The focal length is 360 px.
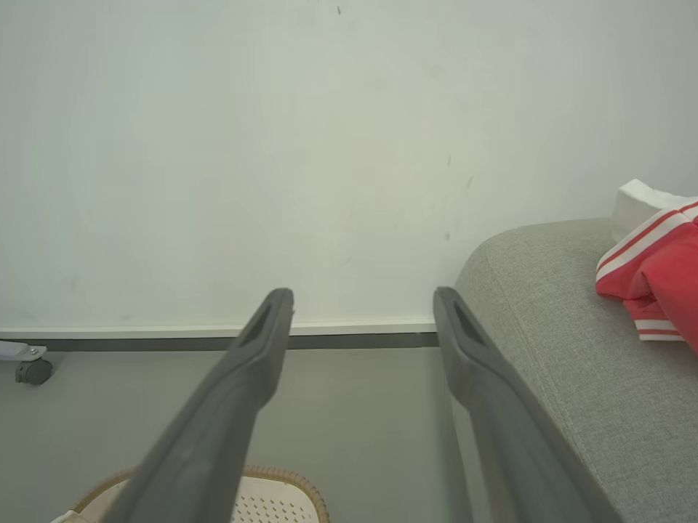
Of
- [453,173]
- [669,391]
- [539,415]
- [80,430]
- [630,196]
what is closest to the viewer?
[539,415]

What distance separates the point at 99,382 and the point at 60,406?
0.256 feet

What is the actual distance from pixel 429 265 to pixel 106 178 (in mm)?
573

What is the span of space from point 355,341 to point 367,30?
0.53 metres

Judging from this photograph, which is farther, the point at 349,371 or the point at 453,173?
the point at 349,371

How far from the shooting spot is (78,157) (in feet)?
2.04

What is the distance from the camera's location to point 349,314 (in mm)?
698

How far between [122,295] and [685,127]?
3.344ft

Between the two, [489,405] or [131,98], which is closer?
[489,405]

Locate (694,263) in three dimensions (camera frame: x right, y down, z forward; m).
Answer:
(0.201, 0.000, 0.186)

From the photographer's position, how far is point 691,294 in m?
0.18

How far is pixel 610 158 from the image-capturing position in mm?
496

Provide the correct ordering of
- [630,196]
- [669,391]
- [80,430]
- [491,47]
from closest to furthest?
[669,391]
[630,196]
[491,47]
[80,430]

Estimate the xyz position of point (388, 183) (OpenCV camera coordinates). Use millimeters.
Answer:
(63, -123, 566)

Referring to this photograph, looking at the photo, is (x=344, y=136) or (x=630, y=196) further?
(x=344, y=136)

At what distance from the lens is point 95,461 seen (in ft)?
1.95

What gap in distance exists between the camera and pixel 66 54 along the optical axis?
546mm

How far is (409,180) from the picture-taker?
0.56 metres

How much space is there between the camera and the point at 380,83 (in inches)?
19.85

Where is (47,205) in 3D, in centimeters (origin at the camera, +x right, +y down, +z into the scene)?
(-54.9, -10.1, 67.5)

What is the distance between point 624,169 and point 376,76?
1.273ft

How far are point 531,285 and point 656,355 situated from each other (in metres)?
0.12

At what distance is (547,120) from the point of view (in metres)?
0.49
